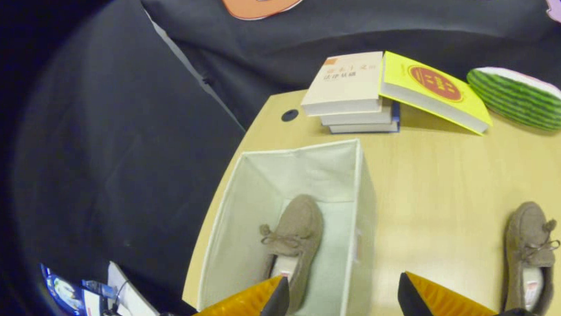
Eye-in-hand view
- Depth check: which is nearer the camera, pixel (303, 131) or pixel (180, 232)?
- pixel (303, 131)
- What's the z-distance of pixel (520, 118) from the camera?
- 0.291 m
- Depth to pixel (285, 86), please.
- 0.849 m
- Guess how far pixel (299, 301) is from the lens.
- 0.299 m
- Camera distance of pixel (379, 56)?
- 0.536 m
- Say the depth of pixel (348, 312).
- 0.153 m
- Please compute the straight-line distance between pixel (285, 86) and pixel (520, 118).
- 0.784 m
